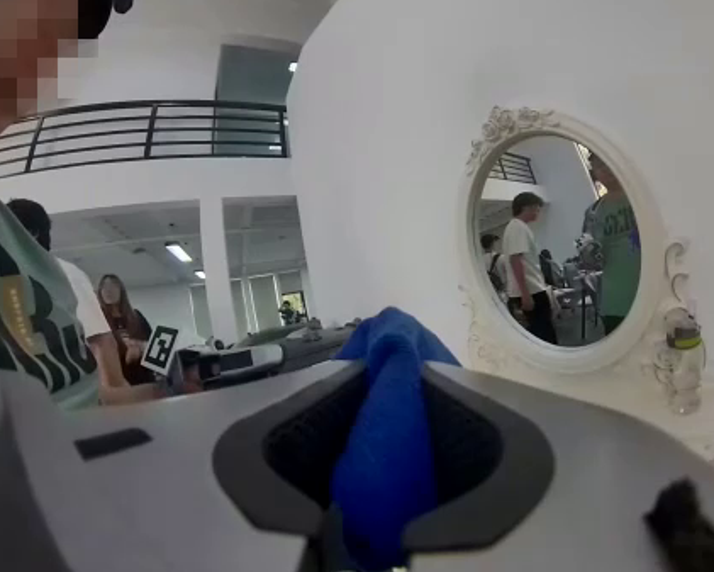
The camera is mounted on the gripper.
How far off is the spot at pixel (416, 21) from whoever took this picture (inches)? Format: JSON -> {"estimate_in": 26.9}
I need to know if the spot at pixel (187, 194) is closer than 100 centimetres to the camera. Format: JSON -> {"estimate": false}
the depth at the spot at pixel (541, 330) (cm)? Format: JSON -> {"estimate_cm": 61.6}
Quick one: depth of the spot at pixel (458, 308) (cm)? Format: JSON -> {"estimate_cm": 85.9}
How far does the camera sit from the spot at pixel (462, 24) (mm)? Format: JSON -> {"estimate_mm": 526}
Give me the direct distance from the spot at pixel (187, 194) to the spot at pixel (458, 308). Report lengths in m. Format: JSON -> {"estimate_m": 2.658}
